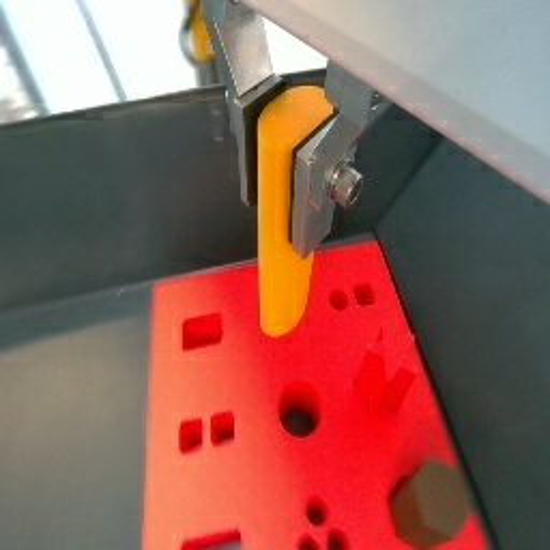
Is the surface at (362, 114) more in the foreground than the surface at (297, 295)? Answer: Yep.
Depth to the surface at (536, 336), please. I need it in m. Roughly is fine. Answer in a sentence. Answer: It's roughly 0.27 m from the lens.
What's the camera depth reading for the surface at (527, 409), in m? Roughly is fine. Tell me briefly. Answer: About 0.26 m from the camera.
Give me the range from the camera to the surface at (209, 450). I need it in m. Roughly is fine. Tell me briefly. Answer: 0.26 m.
Which has the larger depth value, the surface at (426, 74) or the surface at (177, 471)? Answer in a sentence. Answer: The surface at (177, 471) is the farther one.
How far is the surface at (536, 336) away from the surface at (426, 74), in m? Roughly is fine. Answer in a sentence. Answer: It's about 0.28 m.
